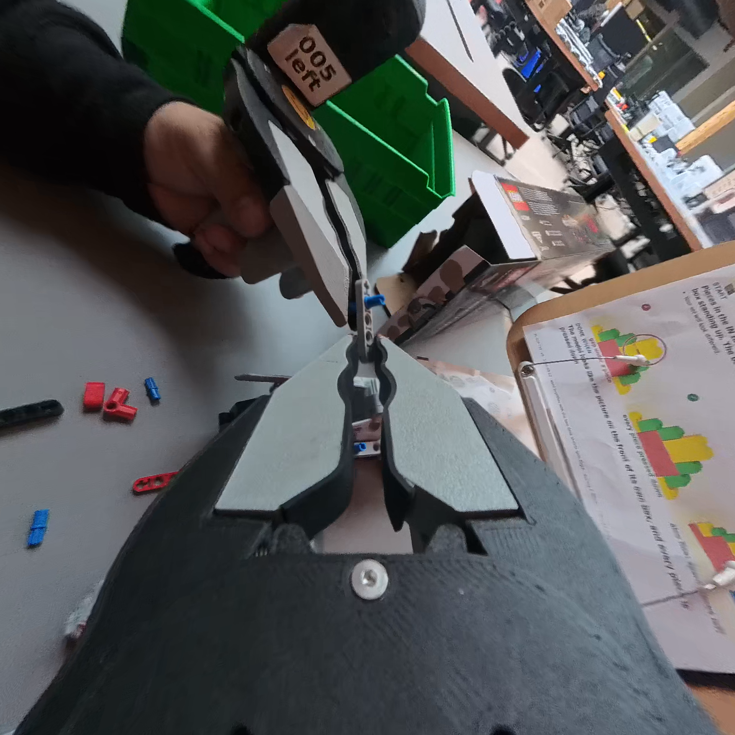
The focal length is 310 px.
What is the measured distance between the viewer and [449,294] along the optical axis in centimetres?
24.0

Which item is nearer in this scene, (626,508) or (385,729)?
(385,729)

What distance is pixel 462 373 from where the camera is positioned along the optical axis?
1.176 ft

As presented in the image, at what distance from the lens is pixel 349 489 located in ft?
0.250

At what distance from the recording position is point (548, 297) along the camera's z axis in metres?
0.618

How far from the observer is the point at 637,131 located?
1.648 m

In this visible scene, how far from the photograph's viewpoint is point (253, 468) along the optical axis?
0.072 m

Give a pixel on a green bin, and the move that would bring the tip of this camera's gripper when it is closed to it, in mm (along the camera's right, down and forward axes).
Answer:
[397,159], offset (29, -179, 134)

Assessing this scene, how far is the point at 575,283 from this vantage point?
1.999 metres

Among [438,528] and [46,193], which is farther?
[46,193]

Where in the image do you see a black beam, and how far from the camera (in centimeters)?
[30, 411], 16.3 centimeters

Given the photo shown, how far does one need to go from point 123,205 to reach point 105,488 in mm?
208

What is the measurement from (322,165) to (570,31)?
11.689 feet

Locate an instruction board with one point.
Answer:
(636,437)

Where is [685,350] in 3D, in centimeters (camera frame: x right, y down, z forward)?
(27.2, -1.5, 26.4)

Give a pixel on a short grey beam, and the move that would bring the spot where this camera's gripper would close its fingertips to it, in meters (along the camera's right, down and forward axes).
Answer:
[364, 314], offset (-0.001, -0.010, -0.016)

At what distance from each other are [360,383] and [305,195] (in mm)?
104

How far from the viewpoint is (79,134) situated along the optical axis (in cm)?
17.9

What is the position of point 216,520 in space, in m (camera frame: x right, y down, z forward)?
(-0.030, 0.031, 0.062)

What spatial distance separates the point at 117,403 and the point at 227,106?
16.9 cm
